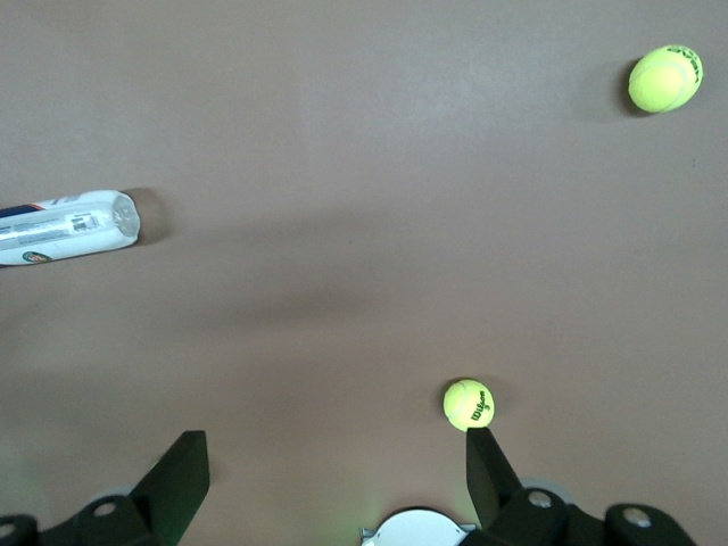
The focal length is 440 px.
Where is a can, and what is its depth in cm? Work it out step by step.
Position in the image: (69, 226)
Edge pixels: (63, 199), (73, 256)
Span in pixels = sqrt((73 - 63)^2 + (256 - 199)^2) = 58 px
Actual span: about 7.0 cm
Depth = focal length * actual span / span in pixels = 440 * 7.0 / 58 = 53.1 cm
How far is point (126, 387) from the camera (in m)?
0.658
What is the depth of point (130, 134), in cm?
55.2
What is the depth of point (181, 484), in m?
0.128
